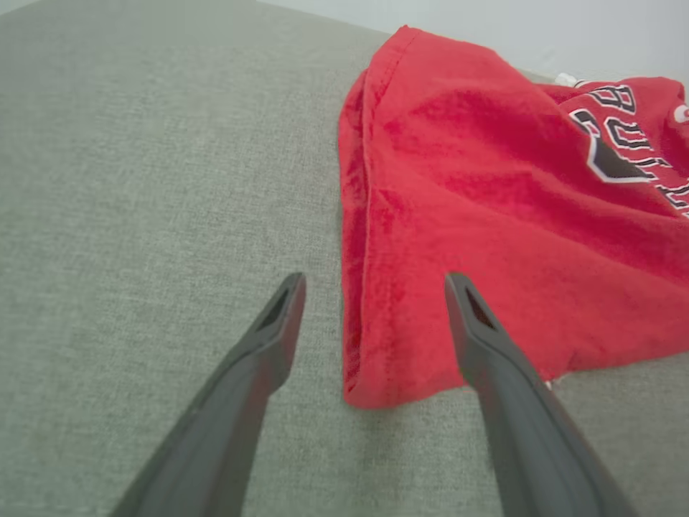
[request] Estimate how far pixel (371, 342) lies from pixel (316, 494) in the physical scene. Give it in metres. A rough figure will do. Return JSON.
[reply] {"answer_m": 0.05}
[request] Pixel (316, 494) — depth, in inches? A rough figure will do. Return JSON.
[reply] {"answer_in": 4}
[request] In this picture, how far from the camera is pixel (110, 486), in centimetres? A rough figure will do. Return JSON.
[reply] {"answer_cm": 10}
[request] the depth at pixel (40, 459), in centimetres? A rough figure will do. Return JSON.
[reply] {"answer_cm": 10}
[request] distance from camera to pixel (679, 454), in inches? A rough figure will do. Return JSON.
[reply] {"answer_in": 5}
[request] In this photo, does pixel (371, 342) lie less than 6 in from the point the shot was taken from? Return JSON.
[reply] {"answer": true}
